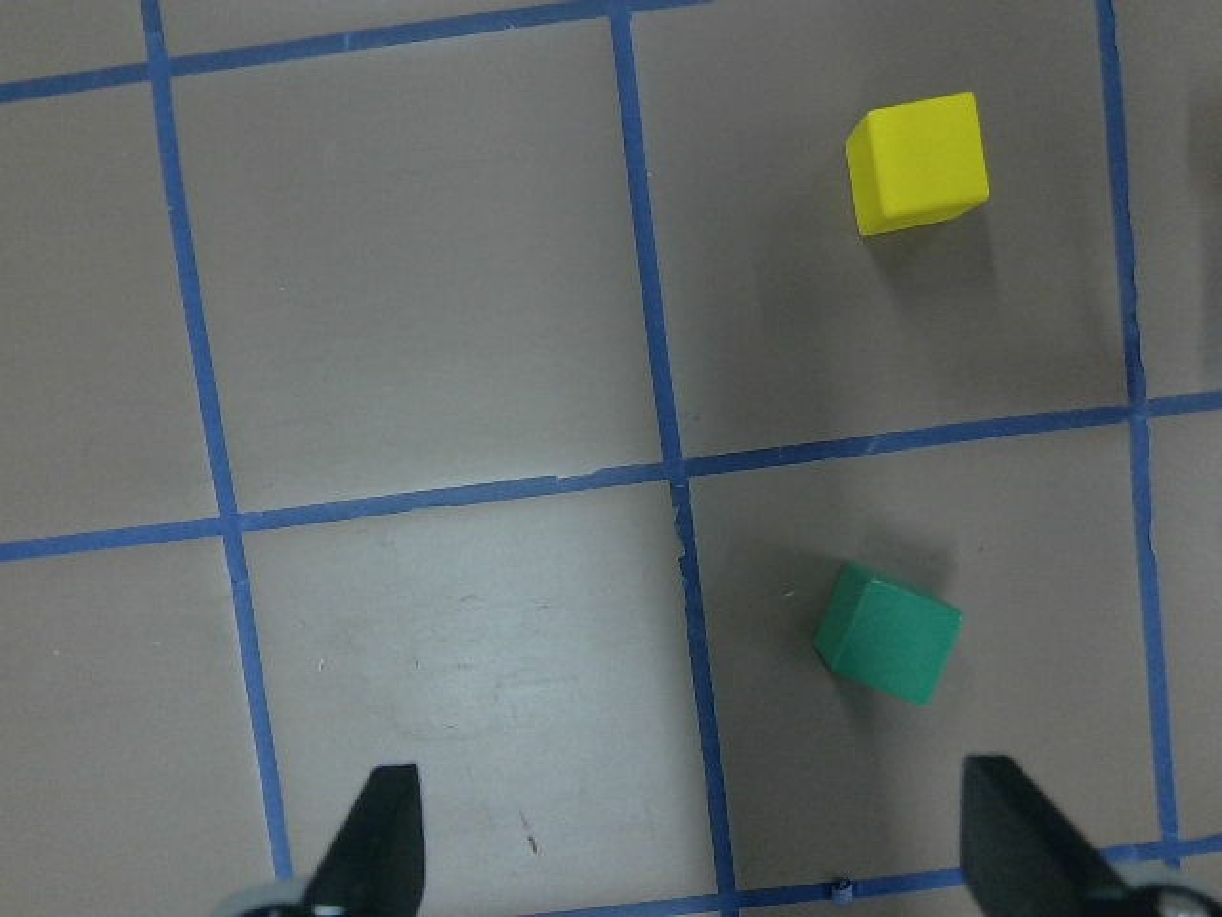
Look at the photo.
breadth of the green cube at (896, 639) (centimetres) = 6
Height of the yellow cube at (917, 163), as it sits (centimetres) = 5
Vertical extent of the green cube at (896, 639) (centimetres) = 5
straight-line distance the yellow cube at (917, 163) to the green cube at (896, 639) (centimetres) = 22
